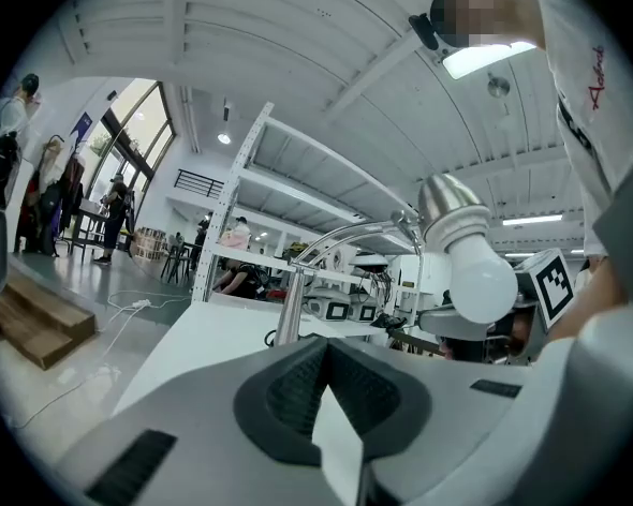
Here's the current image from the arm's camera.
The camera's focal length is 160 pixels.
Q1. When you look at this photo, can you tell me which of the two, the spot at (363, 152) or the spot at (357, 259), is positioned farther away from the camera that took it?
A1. spot at (363, 152)

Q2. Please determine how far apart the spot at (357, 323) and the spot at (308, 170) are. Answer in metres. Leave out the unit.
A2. 1.41

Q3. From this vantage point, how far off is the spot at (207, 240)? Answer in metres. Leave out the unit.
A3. 0.67

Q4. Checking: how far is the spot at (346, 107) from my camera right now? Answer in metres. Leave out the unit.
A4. 1.47

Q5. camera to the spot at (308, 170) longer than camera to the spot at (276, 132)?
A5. Yes.

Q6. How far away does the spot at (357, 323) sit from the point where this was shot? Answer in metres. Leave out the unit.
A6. 1.34

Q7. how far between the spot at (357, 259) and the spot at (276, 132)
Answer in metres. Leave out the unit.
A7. 1.13

